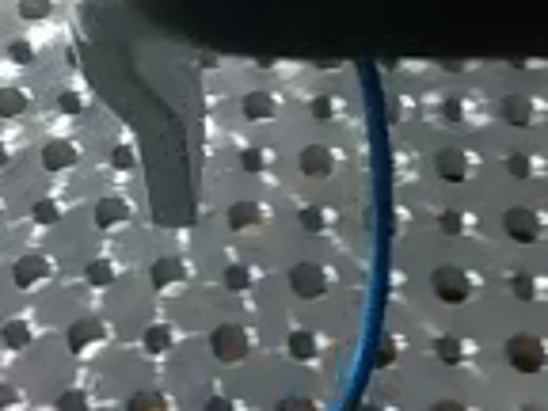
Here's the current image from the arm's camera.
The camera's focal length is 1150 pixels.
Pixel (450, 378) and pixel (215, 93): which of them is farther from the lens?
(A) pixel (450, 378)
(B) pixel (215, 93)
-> (B) pixel (215, 93)
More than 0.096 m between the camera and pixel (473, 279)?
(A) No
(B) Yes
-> (B) Yes
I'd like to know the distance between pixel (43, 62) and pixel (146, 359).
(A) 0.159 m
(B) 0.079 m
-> (B) 0.079 m
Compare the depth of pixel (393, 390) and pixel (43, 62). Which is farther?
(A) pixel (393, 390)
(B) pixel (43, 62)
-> (B) pixel (43, 62)
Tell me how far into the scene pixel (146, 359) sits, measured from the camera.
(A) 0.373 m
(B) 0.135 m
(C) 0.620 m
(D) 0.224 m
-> (D) 0.224 m
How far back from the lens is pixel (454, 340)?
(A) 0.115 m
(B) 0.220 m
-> (B) 0.220 m
